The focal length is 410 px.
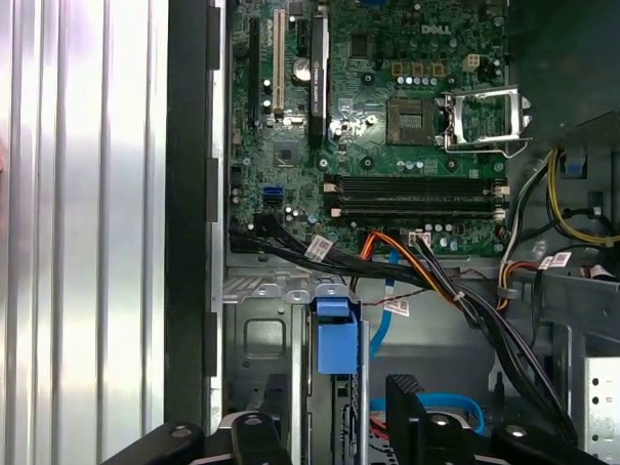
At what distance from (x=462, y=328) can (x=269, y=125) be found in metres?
0.257

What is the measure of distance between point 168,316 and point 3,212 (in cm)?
27.6

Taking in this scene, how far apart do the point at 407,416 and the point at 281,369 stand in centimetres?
26.4

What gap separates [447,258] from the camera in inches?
14.34

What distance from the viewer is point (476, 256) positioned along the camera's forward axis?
36.6 cm

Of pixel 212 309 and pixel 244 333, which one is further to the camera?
pixel 244 333

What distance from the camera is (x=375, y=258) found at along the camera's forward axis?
0.334 meters

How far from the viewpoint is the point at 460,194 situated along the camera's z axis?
355 millimetres

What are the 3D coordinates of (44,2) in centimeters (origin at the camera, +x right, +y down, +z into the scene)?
(-24.3, -21.1, 37.2)

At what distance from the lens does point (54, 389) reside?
364 mm

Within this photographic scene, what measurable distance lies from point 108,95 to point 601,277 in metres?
0.440

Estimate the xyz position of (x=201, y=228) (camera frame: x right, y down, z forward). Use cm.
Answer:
(-5.2, -0.2, 19.7)

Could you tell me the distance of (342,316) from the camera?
21.9 centimetres

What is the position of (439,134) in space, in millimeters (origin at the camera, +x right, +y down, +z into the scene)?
(115, -87, 362)

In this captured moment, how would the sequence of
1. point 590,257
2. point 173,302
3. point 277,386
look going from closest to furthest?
1. point 277,386
2. point 173,302
3. point 590,257

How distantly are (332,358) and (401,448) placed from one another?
0.310 feet

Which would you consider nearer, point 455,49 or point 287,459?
point 287,459

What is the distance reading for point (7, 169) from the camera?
1.204ft

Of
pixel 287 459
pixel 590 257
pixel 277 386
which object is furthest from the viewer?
pixel 590 257

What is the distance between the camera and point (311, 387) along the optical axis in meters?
0.218

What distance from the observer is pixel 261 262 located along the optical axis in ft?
1.177

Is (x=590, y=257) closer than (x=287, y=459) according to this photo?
No

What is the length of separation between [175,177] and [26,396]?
30.8 cm
